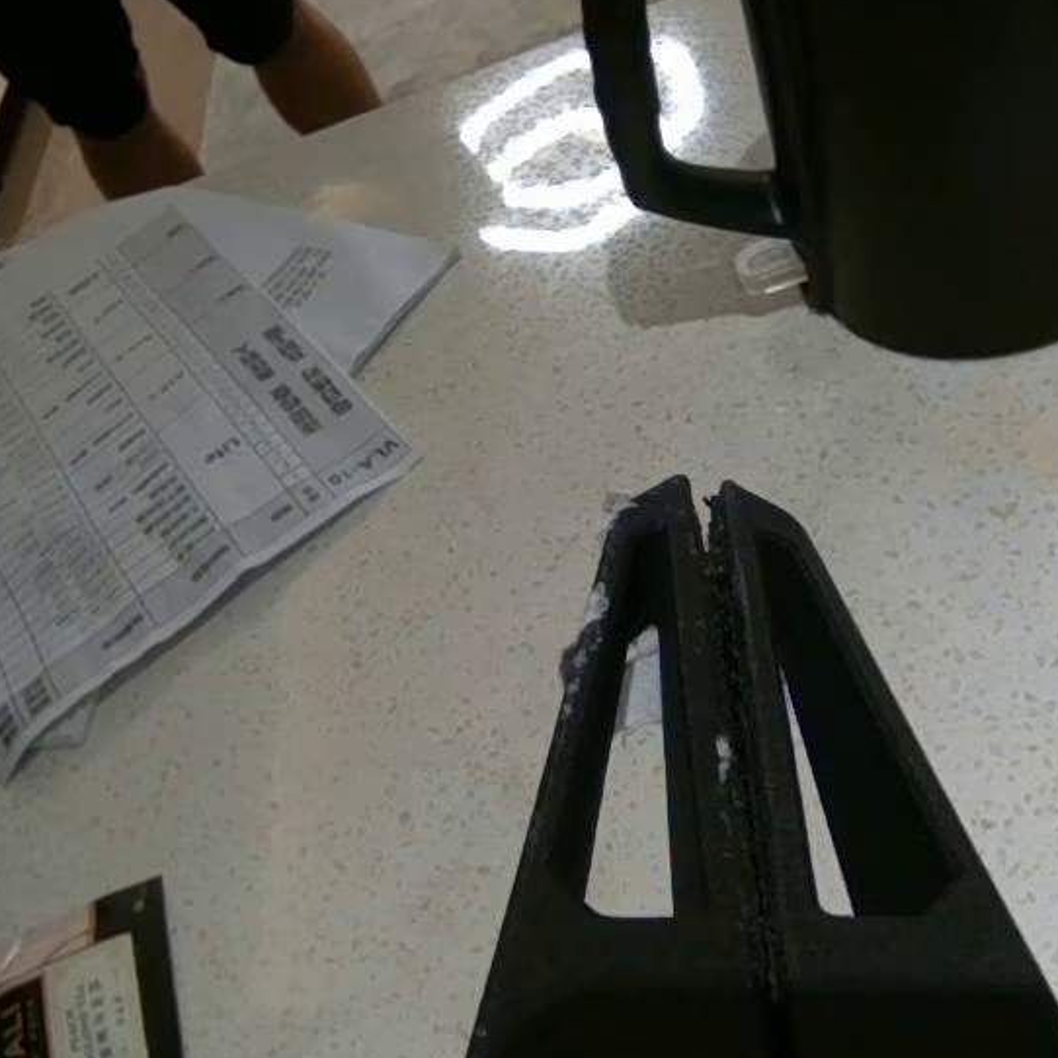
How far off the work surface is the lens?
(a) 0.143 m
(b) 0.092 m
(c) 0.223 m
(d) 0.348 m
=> d
